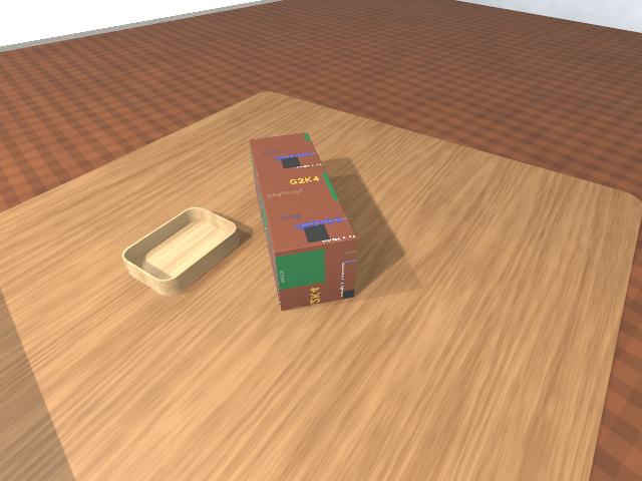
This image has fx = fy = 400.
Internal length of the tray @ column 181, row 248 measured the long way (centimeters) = 7
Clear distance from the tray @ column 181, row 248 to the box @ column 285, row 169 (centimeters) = 2
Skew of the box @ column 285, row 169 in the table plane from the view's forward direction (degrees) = 13
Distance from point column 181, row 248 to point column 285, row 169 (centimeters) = 10
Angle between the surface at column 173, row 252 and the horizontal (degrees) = 0
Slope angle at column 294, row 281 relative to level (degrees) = 90
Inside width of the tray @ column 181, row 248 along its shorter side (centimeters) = 5
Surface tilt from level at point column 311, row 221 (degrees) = 0
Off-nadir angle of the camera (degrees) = 49
